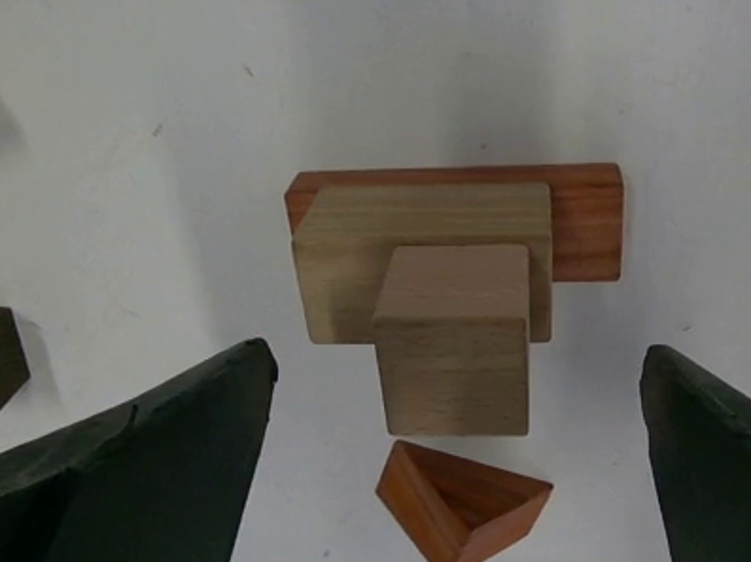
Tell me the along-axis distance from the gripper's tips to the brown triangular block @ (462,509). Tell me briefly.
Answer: That'd be 13 millimetres.
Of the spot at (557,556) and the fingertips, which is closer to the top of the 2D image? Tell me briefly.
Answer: The fingertips are closer to the top edge than the spot at (557,556).
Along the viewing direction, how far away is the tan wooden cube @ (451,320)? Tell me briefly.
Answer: Maybe 141 millimetres.
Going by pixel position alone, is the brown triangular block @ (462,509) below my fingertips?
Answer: Yes.
